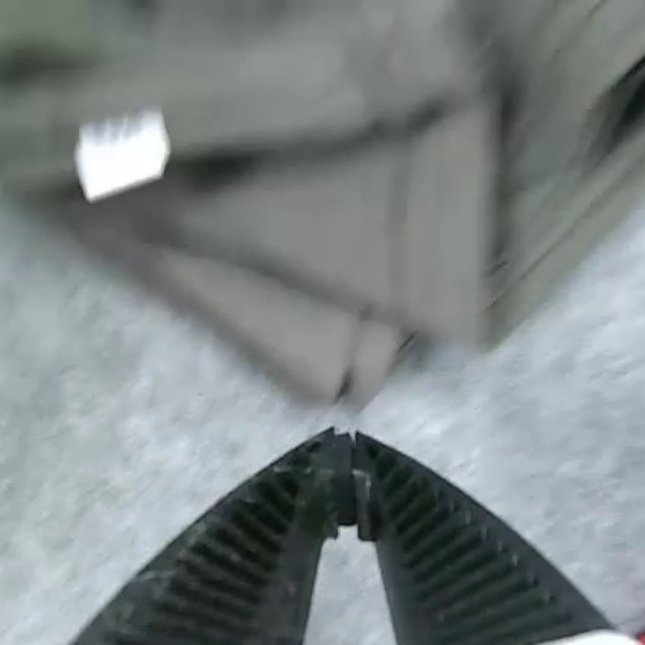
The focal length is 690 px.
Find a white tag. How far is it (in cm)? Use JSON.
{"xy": [122, 152], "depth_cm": 16.9}
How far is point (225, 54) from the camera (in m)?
0.167
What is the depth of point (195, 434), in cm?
20.3
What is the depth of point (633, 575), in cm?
23.0
